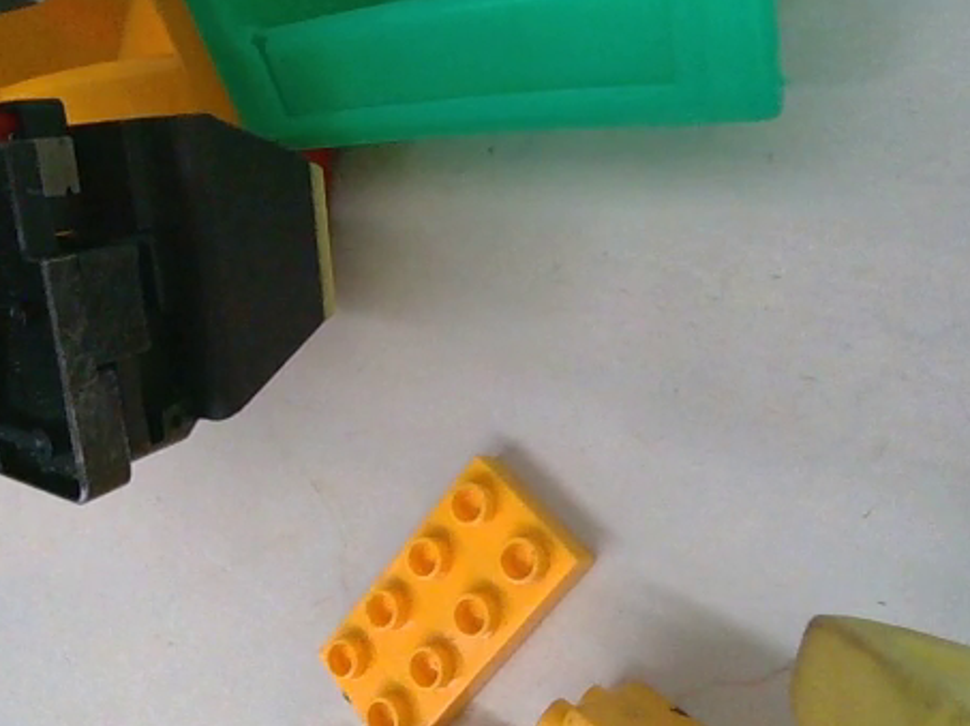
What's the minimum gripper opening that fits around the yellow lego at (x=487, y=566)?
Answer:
32 millimetres
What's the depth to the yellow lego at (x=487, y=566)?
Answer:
175 millimetres
